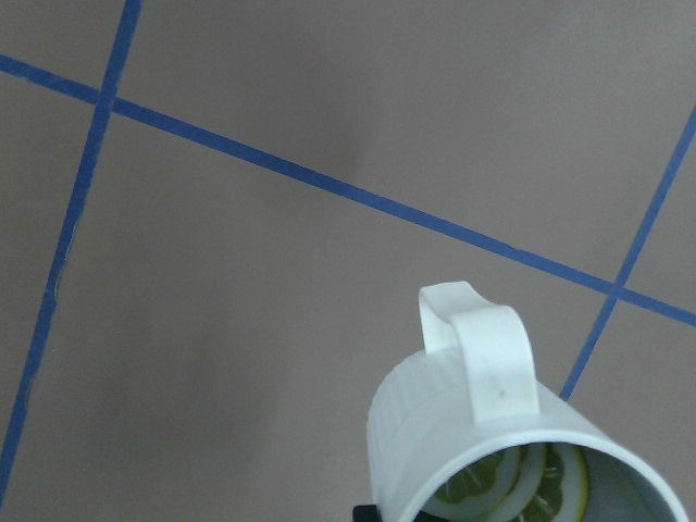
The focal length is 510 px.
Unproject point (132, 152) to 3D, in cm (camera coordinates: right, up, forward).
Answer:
(-14.4, 7.4, 33.6)

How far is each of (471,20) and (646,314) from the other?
0.270 meters

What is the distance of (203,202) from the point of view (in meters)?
0.349

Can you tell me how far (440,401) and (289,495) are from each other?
0.943ft

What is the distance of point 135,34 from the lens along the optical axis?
32.0 cm

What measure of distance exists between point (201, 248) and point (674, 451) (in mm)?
440

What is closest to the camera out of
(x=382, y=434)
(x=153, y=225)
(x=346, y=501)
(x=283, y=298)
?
(x=382, y=434)

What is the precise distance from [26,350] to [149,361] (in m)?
0.084

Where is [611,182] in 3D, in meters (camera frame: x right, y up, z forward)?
(0.199, 0.062, 0.381)

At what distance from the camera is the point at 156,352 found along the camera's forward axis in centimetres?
36.8

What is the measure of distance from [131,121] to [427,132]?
0.200 metres

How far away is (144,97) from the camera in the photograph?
0.329m

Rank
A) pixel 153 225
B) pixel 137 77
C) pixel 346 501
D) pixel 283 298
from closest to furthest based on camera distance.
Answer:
pixel 137 77 → pixel 153 225 → pixel 283 298 → pixel 346 501

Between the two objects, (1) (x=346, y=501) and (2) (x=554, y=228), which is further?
(1) (x=346, y=501)

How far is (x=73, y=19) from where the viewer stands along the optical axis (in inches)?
12.35

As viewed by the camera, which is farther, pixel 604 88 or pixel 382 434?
pixel 604 88

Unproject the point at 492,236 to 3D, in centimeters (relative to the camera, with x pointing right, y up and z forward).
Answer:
(10.8, 2.1, 37.9)

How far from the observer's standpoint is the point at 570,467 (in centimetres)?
19.0

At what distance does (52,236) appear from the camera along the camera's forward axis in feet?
1.118

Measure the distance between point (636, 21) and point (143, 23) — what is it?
337 millimetres

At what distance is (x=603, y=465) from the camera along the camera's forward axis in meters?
0.178

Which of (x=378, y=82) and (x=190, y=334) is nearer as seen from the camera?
(x=378, y=82)

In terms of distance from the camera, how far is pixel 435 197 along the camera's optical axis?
0.368 metres
